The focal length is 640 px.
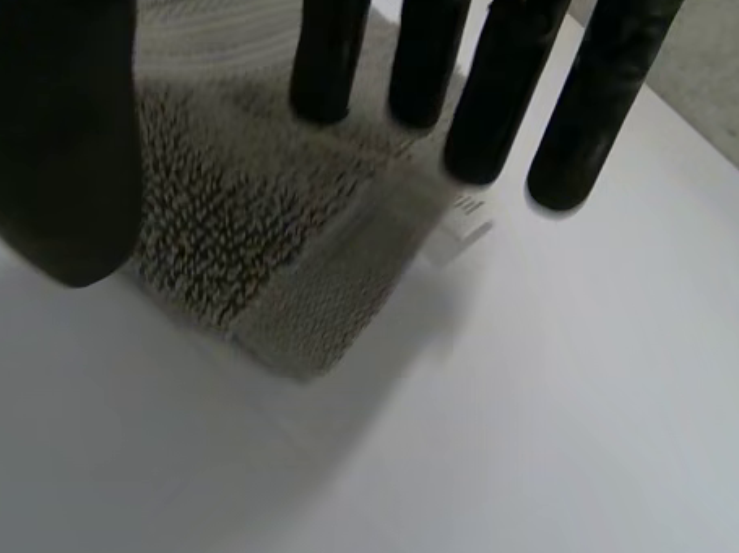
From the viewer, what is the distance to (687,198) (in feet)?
1.42

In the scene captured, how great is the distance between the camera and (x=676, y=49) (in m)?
0.55

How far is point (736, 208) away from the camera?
486 mm

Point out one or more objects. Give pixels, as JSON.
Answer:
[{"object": "small white label", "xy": [463, 229]}]

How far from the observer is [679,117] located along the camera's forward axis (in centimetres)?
55.4

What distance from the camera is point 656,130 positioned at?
49.3 cm

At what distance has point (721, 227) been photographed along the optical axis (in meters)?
0.43
